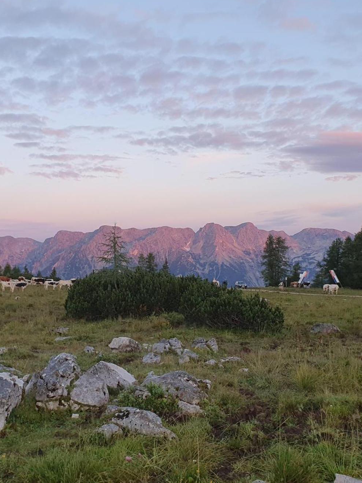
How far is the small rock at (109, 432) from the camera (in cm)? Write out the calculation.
Endpoints: (99, 433), (119, 426)
Physical size: about 33.9 cm
Size in pixels = sqrt((119 - 99)^2 + (433 - 426)^2) = 21 px
Focal length: about 460 px
Depth = focal length * physical size / size in pixels = 460 * 33.9 / 21 = 742.6 cm
